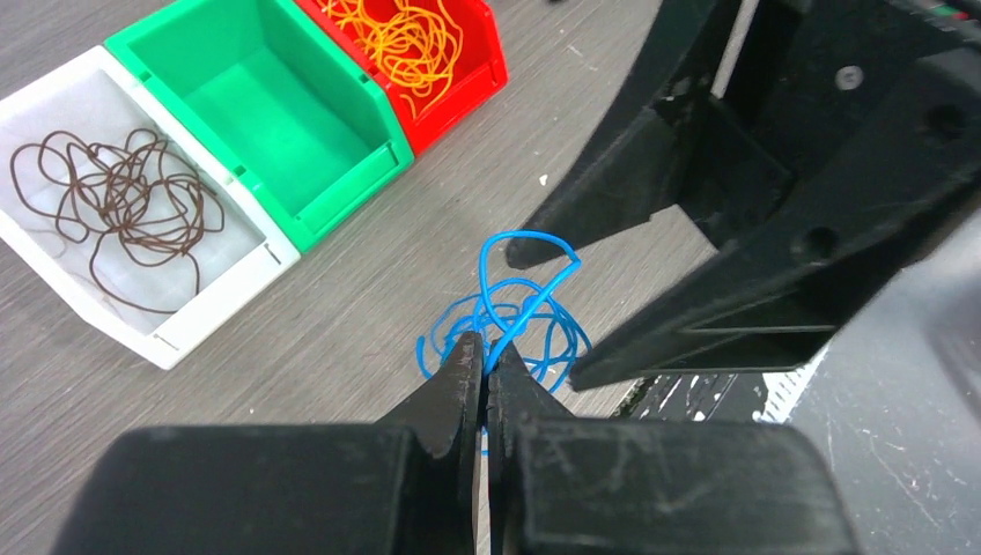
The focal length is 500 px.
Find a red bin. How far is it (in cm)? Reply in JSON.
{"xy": [481, 68], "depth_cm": 43.3}
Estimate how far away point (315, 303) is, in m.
0.401
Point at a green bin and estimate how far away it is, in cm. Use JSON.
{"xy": [240, 64], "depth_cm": 42.4}
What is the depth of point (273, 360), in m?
0.384
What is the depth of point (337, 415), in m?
0.387
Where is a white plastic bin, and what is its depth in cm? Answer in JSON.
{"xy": [90, 101], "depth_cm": 33.8}
